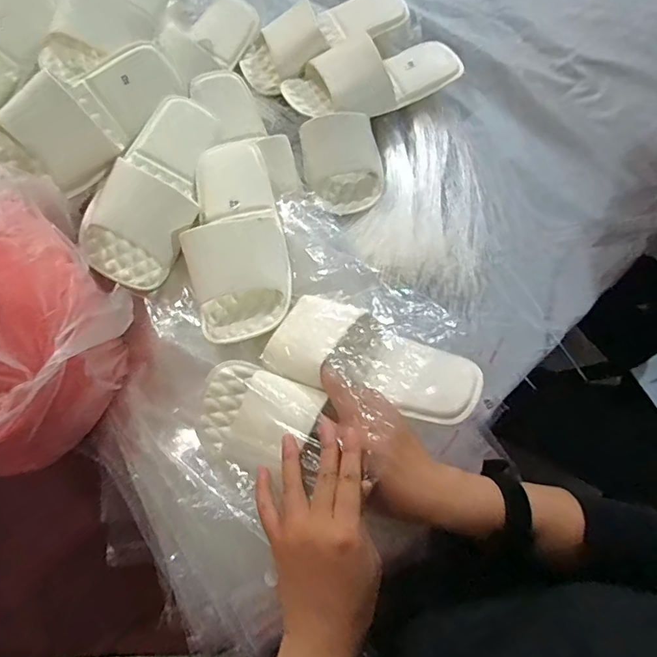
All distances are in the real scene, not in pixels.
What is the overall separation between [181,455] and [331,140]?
40.1 cm

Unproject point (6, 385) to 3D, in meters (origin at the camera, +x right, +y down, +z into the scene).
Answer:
(-0.270, 0.048, 0.377)

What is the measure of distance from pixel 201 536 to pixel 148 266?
28.3 cm

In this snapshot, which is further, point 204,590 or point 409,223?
point 409,223

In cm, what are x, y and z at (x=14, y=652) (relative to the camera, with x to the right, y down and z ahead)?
(-28.9, 29.8, 40.5)

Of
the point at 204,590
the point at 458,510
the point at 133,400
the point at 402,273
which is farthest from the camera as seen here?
the point at 402,273

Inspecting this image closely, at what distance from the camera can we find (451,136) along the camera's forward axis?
0.62 meters

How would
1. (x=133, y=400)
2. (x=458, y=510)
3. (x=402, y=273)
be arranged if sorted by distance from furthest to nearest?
(x=402, y=273)
(x=133, y=400)
(x=458, y=510)

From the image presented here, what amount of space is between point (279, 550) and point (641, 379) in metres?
0.55

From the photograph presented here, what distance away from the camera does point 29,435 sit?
1.261 ft

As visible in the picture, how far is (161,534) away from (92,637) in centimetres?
11.3

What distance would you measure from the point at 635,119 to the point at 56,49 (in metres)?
0.71

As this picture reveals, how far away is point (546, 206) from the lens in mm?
598

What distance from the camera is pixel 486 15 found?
70.0cm

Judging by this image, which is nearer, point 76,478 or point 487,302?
point 76,478

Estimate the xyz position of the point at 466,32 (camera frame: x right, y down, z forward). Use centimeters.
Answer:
(19.0, -40.9, 68.0)

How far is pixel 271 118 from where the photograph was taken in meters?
0.62

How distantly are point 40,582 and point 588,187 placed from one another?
2.474 ft

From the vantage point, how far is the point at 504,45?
0.68 metres

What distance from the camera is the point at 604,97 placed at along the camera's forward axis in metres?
0.66

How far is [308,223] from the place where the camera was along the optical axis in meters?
0.52

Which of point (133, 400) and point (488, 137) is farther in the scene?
point (488, 137)

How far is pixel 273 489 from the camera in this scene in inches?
14.37
